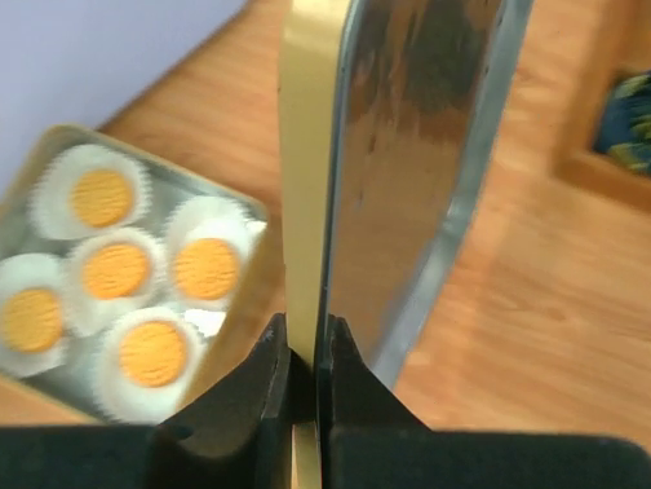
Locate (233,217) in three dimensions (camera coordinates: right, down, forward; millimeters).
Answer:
(-64, -18, 391)

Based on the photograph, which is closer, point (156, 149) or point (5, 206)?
point (5, 206)

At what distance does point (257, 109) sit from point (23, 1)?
0.242m

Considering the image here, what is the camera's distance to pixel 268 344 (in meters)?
0.117

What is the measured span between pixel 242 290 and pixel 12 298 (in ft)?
0.559

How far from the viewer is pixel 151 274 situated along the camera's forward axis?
39.2 cm

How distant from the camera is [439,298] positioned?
42.9 cm

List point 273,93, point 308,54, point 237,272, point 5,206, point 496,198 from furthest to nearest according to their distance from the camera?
point 273,93, point 496,198, point 5,206, point 237,272, point 308,54

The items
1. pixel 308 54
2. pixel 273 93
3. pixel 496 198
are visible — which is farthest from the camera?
pixel 273 93

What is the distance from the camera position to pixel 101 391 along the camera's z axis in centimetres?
37.8

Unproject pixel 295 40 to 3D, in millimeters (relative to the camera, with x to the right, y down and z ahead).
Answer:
(-4, -28, 78)

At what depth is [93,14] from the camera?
0.501 m

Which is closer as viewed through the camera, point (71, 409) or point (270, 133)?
point (71, 409)

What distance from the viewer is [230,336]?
1.268ft

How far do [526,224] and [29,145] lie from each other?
0.417 m

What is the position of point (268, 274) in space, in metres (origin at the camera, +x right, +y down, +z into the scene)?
(-0.041, 0.022, 0.403)

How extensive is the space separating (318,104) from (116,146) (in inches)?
13.92

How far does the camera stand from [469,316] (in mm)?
425

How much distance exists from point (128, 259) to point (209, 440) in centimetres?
34.7

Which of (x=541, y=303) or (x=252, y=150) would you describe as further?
(x=252, y=150)

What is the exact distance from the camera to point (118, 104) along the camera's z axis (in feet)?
1.568

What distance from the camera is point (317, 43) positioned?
0.077 meters

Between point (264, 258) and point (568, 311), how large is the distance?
0.776 ft
